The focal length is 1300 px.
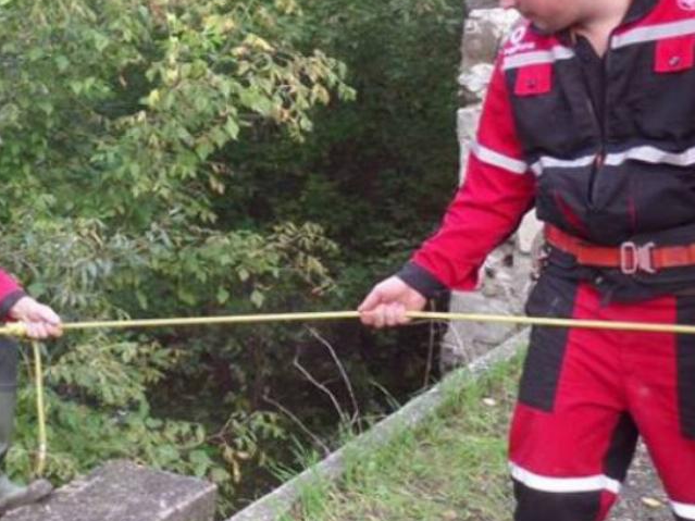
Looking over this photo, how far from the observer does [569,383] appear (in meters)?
2.96

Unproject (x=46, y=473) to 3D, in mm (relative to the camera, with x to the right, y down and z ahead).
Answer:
(-1316, 934, 5593)

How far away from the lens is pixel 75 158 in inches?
292

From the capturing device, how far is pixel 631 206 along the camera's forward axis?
2.83 m

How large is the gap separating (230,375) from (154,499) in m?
6.89

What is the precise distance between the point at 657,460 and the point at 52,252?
11.7ft

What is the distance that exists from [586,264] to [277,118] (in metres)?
4.65

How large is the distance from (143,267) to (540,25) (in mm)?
3943

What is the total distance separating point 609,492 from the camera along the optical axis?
296 centimetres

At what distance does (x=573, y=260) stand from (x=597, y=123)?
0.34 m

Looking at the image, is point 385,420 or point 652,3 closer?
point 652,3

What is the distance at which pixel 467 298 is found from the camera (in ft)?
24.0

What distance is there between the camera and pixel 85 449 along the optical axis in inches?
237

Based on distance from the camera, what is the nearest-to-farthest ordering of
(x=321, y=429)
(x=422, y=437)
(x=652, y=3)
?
(x=652, y=3)
(x=422, y=437)
(x=321, y=429)

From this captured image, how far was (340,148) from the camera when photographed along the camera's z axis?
13.5 m

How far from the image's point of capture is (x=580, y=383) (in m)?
2.95

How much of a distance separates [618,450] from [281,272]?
5991 mm

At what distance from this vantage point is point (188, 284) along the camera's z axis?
790 cm

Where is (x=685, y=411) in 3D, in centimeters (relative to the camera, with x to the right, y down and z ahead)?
(72, 33, 286)

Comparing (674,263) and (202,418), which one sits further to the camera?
(202,418)

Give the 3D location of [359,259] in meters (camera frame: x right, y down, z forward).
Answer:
(0.11, -0.01, 12.75)

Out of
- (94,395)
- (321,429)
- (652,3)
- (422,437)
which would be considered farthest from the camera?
(321,429)
